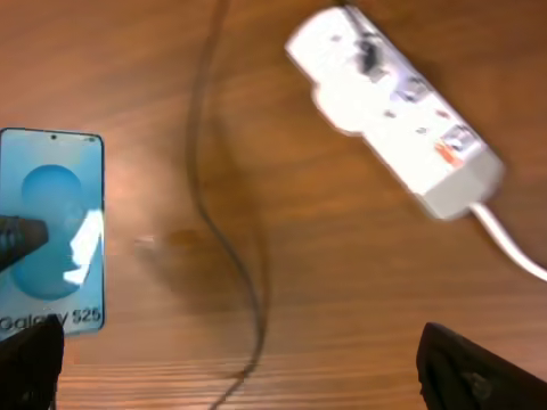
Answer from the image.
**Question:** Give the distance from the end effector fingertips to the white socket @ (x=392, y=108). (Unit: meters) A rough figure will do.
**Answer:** Approximately 0.27 meters.

